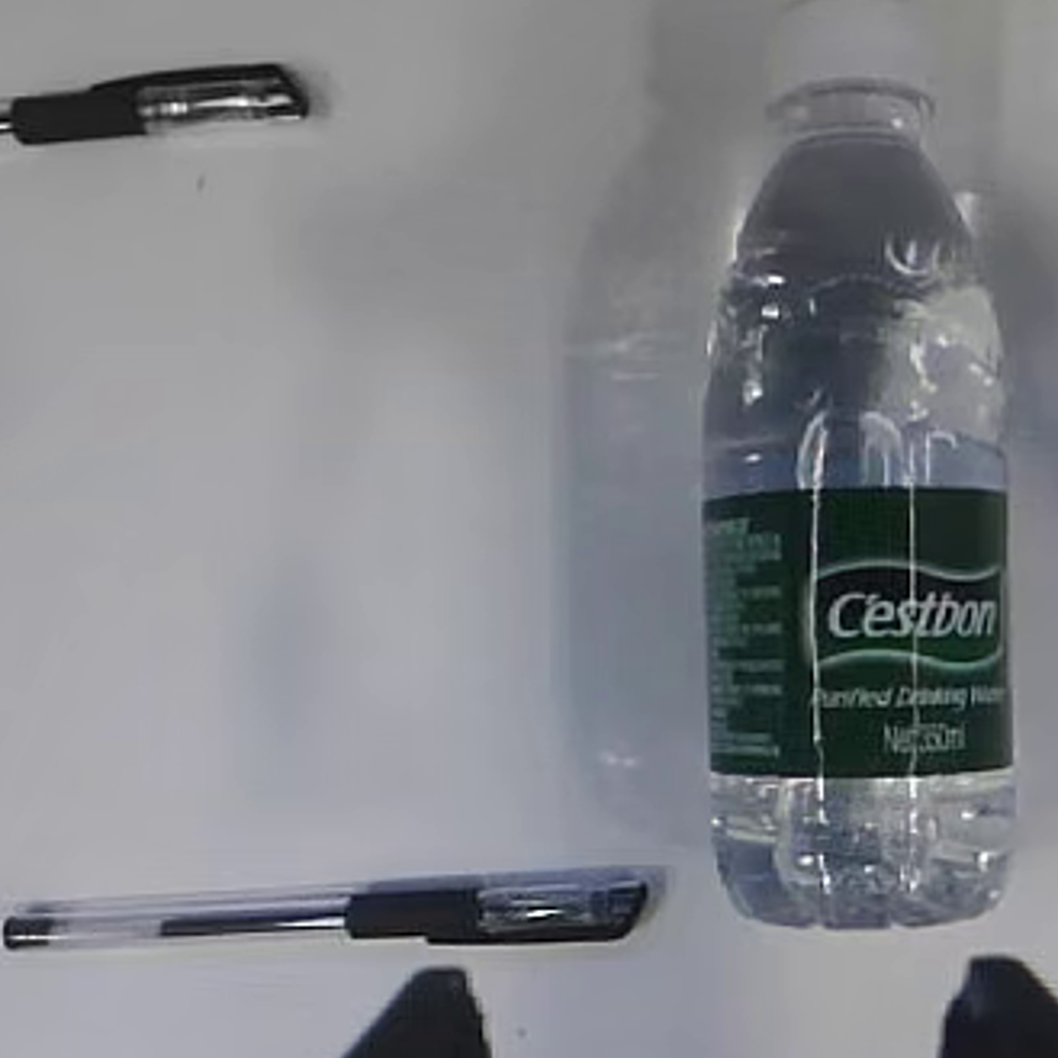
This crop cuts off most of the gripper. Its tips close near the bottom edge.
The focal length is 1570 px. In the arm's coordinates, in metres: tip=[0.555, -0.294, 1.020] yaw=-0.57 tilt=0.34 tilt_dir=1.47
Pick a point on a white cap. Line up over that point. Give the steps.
White cap: pixel (850, 33)
Spot straight below the gripper: (828, 700)
Offset right in the picture ≈ 0.001 m
Offset up in the picture ≈ 0.123 m
Picture right, in the arm's axes = (cos(yaw), sin(yaw)) = (cos(-0.57), sin(-0.57)) = (0.842, -0.540)
Picture up, in the arm's axes = (-sin(yaw), cos(yaw)) = (0.540, 0.842)
Move = offset right * picture right + offset up * picture up = 0.001 * (0.842, -0.540) + 0.123 * (0.540, 0.842) = (0.067, 0.103) m
New position = tip + move = (0.555, -0.294) + (0.067, 0.103) = (0.622, -0.191) m
Length of the move = sqrt(0.067^2 + 0.103^2) = 0.123 m
Already lined up (within 0.02 m)? 0.123 >= 0.02, so no
